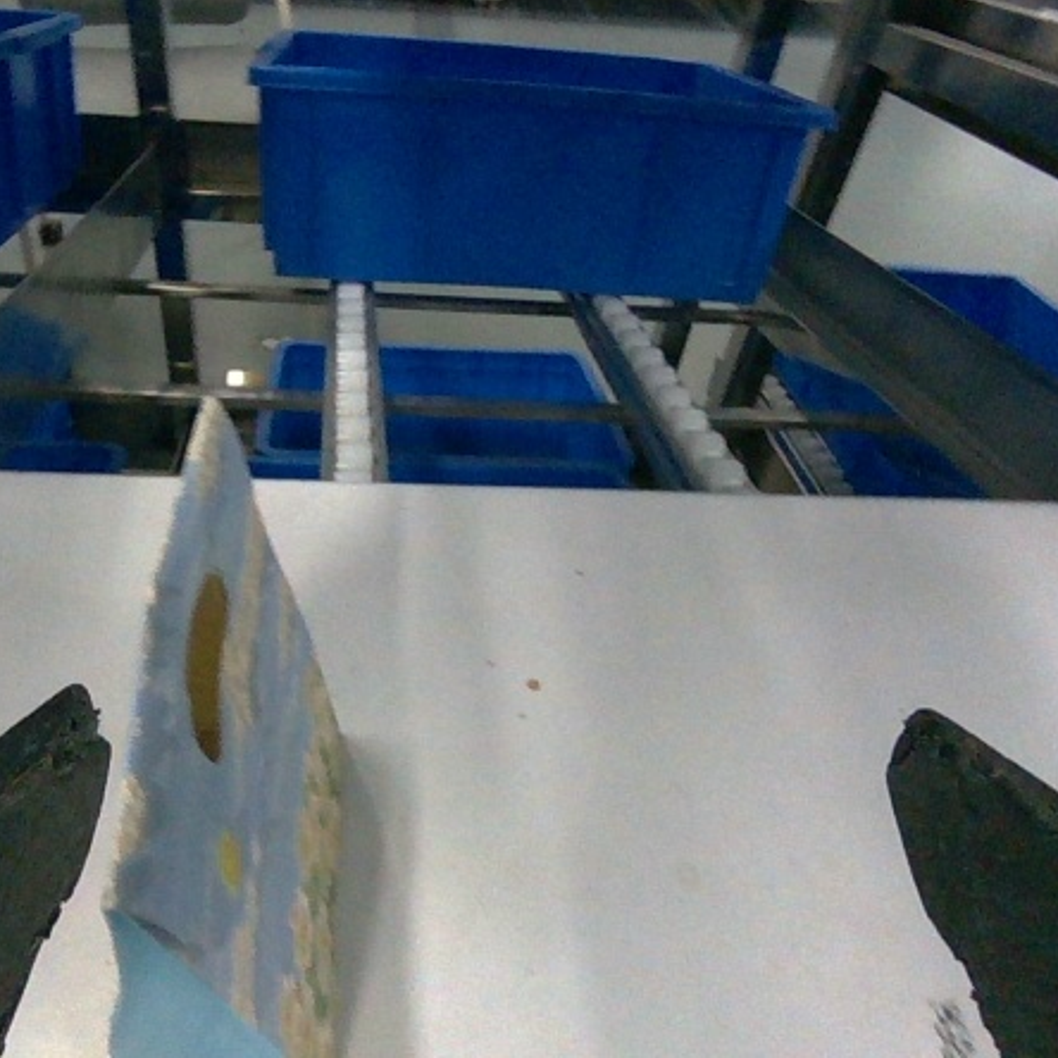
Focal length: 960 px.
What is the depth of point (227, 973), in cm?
17.7
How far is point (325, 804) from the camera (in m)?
0.292
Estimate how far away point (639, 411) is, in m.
0.708
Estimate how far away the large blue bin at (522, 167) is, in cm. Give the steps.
Actual size ≈ 43.0 cm
Opposite edges: (263, 152), (789, 184)
Apparent size = √((789 - 263)² + (184 - 152)²) = 527 px
Depth = focal length · actual size / apparent size = 960 · 43.0 / 527 = 78.3 cm
